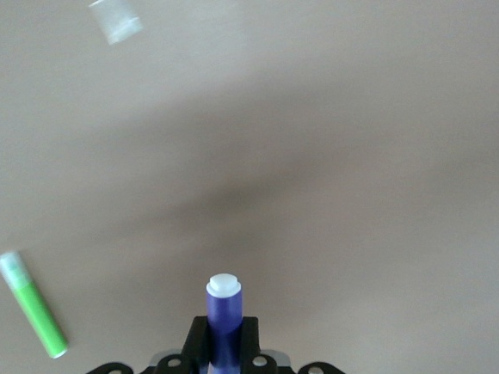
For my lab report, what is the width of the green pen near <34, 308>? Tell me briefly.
I'd estimate 24 millimetres.

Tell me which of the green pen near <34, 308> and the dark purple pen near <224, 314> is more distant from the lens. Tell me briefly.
The green pen sits farther back.

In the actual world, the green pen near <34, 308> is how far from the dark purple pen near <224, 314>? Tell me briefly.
They're about 282 millimetres apart.

